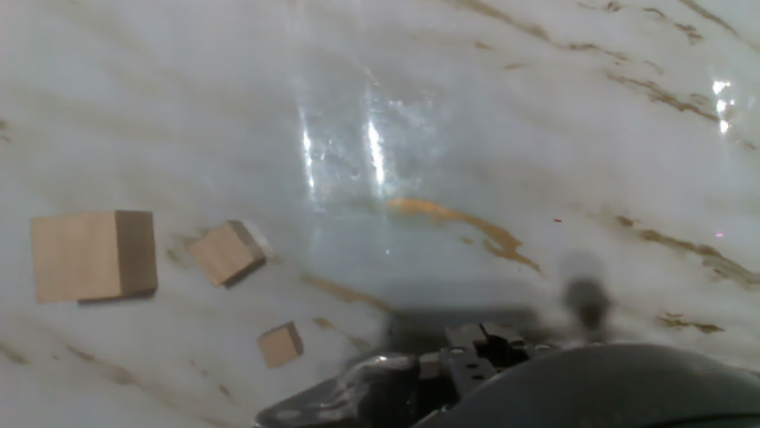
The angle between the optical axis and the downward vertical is 2°.
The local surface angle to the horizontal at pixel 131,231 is 88°.
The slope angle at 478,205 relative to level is 0°.
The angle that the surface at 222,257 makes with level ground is 3°.
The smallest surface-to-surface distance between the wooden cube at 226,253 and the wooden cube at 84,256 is 3.0 cm.
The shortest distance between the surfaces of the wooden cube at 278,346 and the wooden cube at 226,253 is 4.0 cm.
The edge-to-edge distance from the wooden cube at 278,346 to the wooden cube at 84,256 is 7.1 cm.
